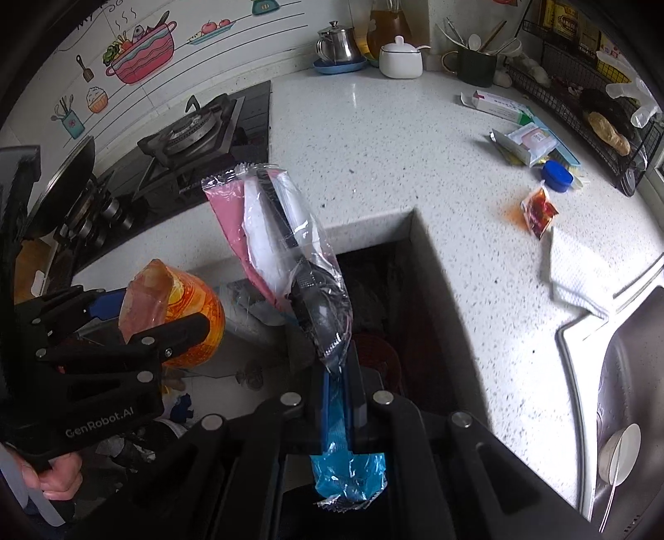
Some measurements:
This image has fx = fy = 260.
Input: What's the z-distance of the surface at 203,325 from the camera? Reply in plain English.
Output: The camera sees the surface at 203,325 at a depth of 5.2 inches.
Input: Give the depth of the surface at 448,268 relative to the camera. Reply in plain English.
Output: The surface at 448,268 appears at a camera distance of 7.4 inches.
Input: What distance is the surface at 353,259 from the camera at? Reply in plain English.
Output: The estimated depth of the surface at 353,259 from the camera is 24.7 inches.
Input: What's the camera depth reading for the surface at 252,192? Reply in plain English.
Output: The distance from the camera to the surface at 252,192 comes out to 5.0 inches.
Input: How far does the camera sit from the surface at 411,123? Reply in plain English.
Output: Looking through the camera, the surface at 411,123 is about 11.1 inches away.
